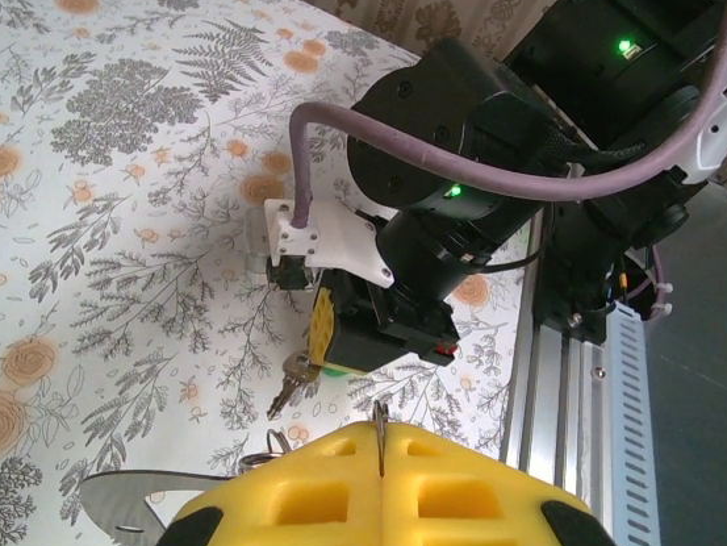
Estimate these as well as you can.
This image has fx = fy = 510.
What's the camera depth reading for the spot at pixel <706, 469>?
42.4 centimeters

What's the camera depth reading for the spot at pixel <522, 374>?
42.6 centimeters

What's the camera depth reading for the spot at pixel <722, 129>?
36.3 centimeters

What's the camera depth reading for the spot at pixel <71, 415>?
30.6 centimeters

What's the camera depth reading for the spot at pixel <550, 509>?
6.3 centimeters

